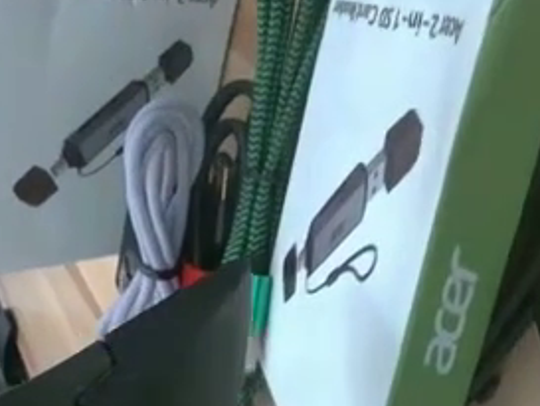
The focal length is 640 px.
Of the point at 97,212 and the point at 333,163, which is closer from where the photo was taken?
the point at 333,163

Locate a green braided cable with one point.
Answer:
[291, 32]

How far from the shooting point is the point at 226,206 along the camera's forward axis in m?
0.221

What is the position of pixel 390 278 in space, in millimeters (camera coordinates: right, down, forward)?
(22, 14, 116)

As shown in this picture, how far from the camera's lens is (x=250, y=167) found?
0.201m

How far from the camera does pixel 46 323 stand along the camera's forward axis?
461 millimetres

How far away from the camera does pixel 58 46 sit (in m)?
0.208

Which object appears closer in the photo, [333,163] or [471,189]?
[471,189]

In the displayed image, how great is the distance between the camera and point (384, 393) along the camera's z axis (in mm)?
114

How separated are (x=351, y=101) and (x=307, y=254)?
0.040 metres

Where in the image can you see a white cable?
[159, 181]

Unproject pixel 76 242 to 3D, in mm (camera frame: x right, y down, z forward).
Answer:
(-74, 15, 257)

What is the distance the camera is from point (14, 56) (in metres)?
0.203

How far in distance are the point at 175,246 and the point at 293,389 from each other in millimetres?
84

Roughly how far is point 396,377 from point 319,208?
0.179 feet

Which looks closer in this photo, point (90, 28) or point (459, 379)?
point (459, 379)

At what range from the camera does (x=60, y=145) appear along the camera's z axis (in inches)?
9.17

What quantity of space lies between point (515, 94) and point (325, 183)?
0.211 feet

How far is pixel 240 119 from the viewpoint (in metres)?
0.223
